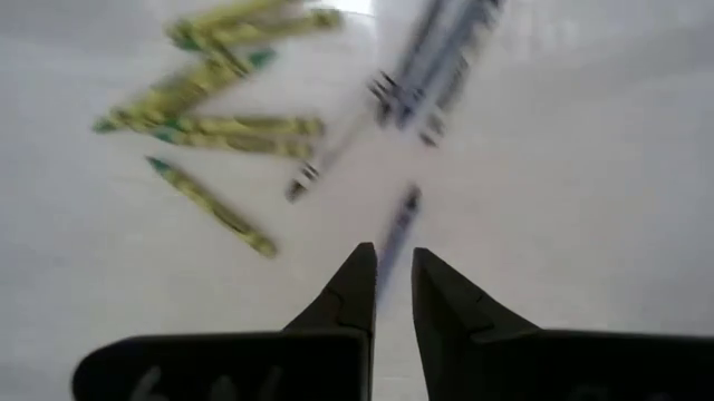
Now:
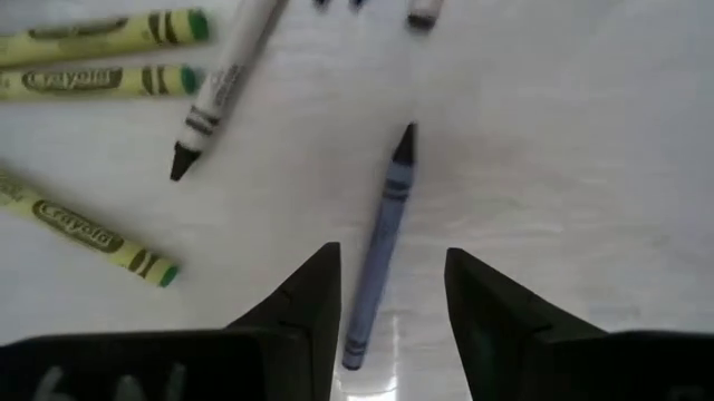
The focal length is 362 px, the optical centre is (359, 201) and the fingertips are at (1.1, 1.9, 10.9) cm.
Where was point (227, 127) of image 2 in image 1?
[323, 178]
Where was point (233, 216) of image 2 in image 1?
[315, 224]
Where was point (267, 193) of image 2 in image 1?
[336, 214]
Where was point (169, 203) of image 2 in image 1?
[281, 212]
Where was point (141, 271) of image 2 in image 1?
[257, 248]
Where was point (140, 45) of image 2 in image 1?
[289, 132]
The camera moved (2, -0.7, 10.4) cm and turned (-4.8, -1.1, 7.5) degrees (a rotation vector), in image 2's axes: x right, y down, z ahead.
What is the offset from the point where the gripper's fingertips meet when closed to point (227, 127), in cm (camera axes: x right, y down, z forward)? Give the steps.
Same point in image 1: (323, 178)
Lens distortion: small
Corrected for the turn = (323, 178) rotated by (4.8, 1.1, -7.5) degrees = (325, 152)
Parallax in x = 325 - 227 = 98 px
Pixels from centre = 325 - 359 = -34 px
Depth = (focal length * move right - pixels from centre * move ahead) / parallax = (362 * 2 - (-34) * 10.4) / 98 = (724 - (-353.6)) / 98 = 1077.6 / 98 = 11.0 cm
Right of the camera = (x - centre x) * depth / focal length = (227 - 359) * 11.0 / 362 = -4.0 cm
Down from the camera = (y - centre y) * depth / focal length = (127 - 201) * 11.0 / 362 = -2.2 cm
Offset = (right, down, depth) - fingertips = (-4.0, -2.2, 11.0) - (1.1, 1.9, 10.9) = (-5.1, -4.1, 0.1) cm
Between the fingers? no
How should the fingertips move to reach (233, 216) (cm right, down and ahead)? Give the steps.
Same point in image 1: (315, 224)
Lens distortion: small
Corrected for the turn = (315, 224) rotated by (4.8, 1.1, -7.5) degrees = (324, 199)
Parallax in x = 324 - 233 = 91 px
Pixels from centre = 324 - 359 = -35 px
Depth = (focal length * move right - pixels from centre * move ahead) / parallax = (362 * 2 - (-35) * 10.4) / 91 = (724 - (-364)) / 91 = 1088 / 91 = 12.0 cm
Right of the camera = (x - centre x) * depth / focal length = (233 - 359) * 12.0 / 362 = -4.2 cm
Down from the camera = (y - centre y) * depth / focal length = (216 - 201) * 12.0 / 362 = 0.5 cm
Offset = (right, down, depth) - fingertips = (-4.2, 0.5, 12.0) - (1.1, 1.9, 10.9) = (-5.3, -1.4, 1.1) cm
Between the fingers? no
